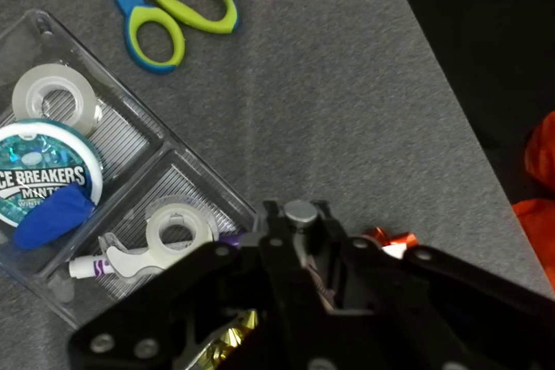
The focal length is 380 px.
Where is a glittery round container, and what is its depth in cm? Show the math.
Position in the image: (36, 157)
Endpoints: (22, 120), (44, 198)
Span in pixels = √((44 − 22)² + (198 − 120)²) = 81 px
True span ≈ 5.2 cm
Distance from the camera = focal length × true span ÷ span in pixels = 380 × 5.2 ÷ 81 = 24.4 cm
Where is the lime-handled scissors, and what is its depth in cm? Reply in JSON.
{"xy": [188, 16], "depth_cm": 28.7}
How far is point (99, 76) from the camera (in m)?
0.281
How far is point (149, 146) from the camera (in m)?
0.293
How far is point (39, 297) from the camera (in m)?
0.282
